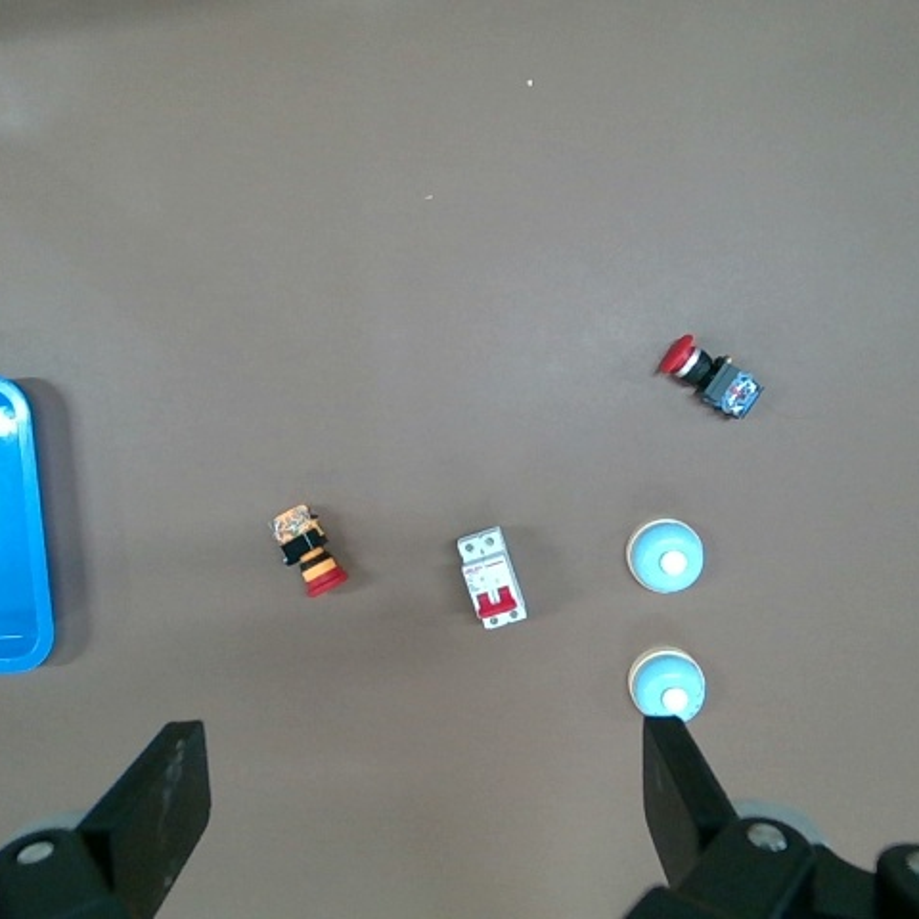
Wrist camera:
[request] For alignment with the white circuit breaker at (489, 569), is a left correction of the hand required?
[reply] nope
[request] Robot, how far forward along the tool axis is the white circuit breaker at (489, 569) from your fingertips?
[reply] 41.8 cm
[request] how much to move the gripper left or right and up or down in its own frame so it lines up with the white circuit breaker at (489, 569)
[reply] right 2.7 cm, down 7.4 cm
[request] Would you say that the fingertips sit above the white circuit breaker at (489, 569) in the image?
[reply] nope
